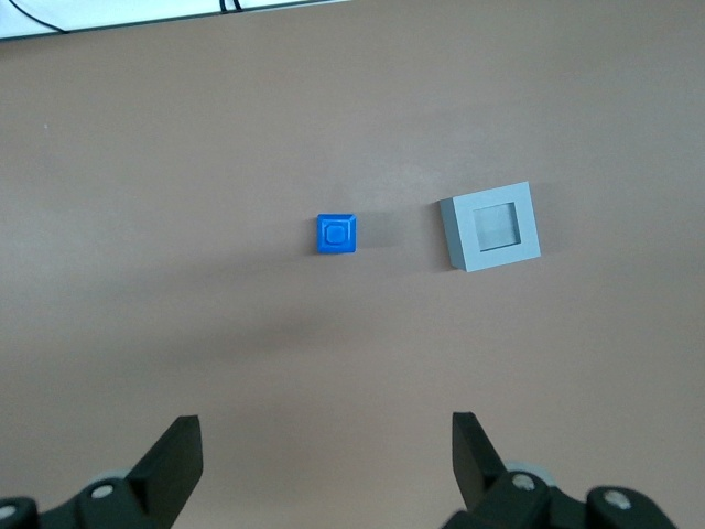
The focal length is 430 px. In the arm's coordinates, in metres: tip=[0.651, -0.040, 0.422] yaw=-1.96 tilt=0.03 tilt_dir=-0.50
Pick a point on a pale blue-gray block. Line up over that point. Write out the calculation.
Pale blue-gray block: at (490, 225)
Spot straight below the gripper: (351, 272)
Gap right in the picture ≈ 0.169 m
Gap up in the picture ≈ 0.061 m
Picture right, in the arm's axes = (cos(yaw), sin(yaw)) = (cos(-1.96), sin(-1.96)) = (-0.379, -0.925)
Picture up, in the arm's axes = (-sin(yaw), cos(yaw)) = (0.925, -0.379)
Move = gap right · picture right + gap up · picture up = 0.169 · (-0.379, -0.925) + 0.061 · (0.925, -0.379) = (-0.008, -0.179) m
New position = tip + move = (0.651, -0.040) + (-0.008, -0.179) = (0.643, -0.219) m
Length of the move = √((-0.008)² + (-0.179)²) = 0.179 m
Already lined up (within 0.02 m)? 0.179 ≥ 0.02, so no
